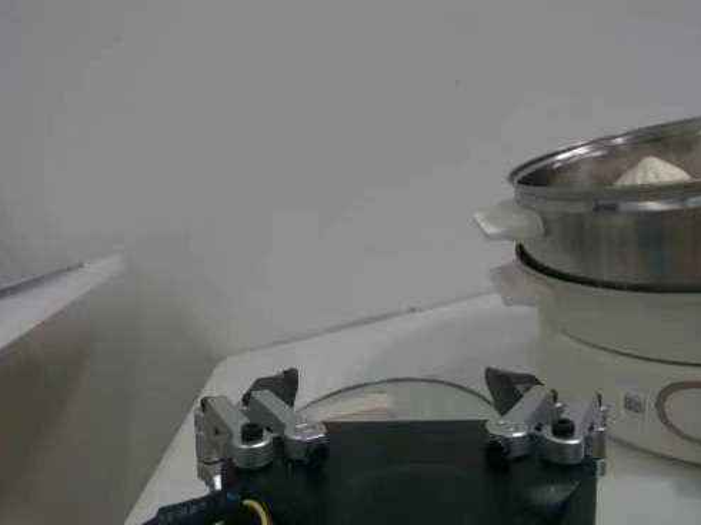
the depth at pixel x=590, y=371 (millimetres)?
Roughly 363 millimetres.
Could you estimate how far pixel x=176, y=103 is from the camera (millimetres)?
Roughly 680 millimetres.
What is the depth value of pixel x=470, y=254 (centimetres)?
Roughly 73.3 centimetres.
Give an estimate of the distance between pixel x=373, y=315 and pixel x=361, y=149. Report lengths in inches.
Roughly 10.4 inches.
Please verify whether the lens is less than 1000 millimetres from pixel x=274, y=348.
Yes.
